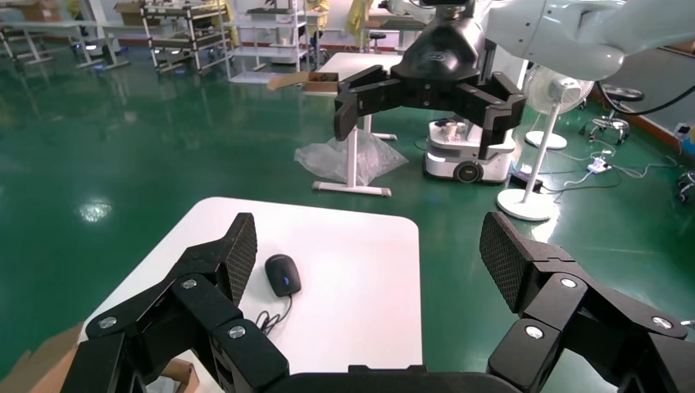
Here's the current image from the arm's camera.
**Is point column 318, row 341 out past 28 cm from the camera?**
Yep.

